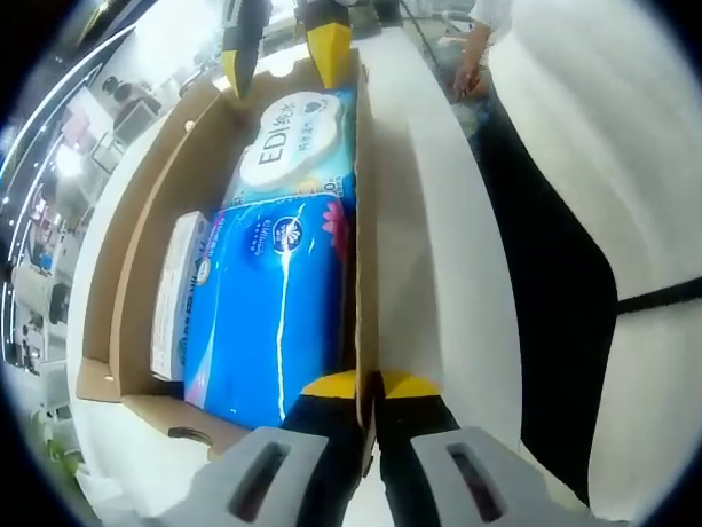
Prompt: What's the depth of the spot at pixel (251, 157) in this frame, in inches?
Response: 6.1

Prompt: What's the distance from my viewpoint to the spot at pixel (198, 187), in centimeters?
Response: 17.4

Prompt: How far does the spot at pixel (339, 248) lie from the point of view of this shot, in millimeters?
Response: 128

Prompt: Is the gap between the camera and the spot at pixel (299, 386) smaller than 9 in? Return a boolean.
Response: True

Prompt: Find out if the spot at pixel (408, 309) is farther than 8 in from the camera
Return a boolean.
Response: False

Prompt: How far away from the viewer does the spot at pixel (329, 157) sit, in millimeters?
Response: 143

